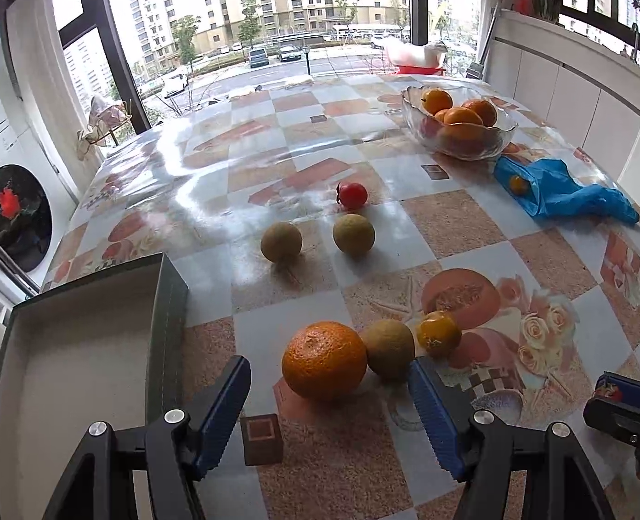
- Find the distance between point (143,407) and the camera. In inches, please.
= 5
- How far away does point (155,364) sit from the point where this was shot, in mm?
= 114
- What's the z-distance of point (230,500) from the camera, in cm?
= 9
